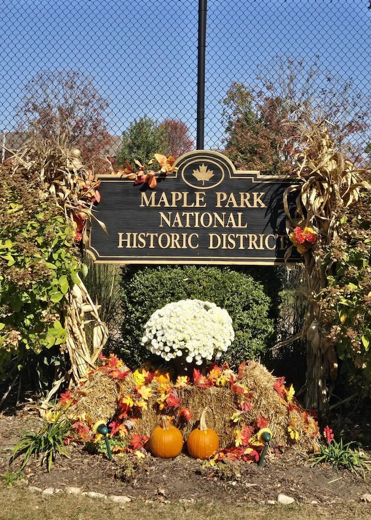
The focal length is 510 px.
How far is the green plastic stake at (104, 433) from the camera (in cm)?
313.4
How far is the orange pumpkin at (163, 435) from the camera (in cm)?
324.0
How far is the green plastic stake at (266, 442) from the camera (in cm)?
309.4
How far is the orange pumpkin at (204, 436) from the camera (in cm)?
323.6
